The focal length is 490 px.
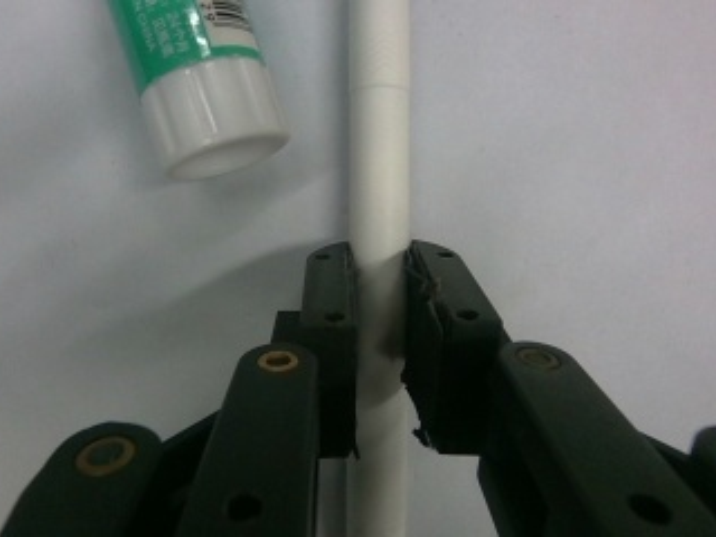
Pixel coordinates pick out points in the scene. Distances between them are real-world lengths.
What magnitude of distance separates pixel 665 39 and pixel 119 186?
0.415 feet

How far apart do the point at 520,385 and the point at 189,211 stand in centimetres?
7.4

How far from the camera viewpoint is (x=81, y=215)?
0.329ft

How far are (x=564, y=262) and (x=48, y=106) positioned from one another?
118mm

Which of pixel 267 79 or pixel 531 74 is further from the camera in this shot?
pixel 531 74

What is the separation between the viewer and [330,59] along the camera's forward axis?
105 millimetres

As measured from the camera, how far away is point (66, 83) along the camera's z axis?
99 millimetres

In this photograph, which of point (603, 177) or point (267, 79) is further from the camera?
point (603, 177)

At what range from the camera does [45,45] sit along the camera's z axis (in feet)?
0.322

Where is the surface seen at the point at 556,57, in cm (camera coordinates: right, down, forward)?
(4.4, -4.7, 11.1)

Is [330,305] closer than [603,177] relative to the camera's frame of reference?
Yes

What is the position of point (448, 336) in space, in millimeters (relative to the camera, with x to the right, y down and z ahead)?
(13, 10, 72)

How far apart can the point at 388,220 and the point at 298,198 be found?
2.6 cm

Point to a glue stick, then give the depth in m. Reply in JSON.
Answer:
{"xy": [195, 77], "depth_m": 0.079}

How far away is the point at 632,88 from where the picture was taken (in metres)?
0.113

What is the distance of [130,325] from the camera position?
10.2 centimetres

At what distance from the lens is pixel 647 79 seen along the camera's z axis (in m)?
0.113

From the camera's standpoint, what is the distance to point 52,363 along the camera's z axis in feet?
0.331
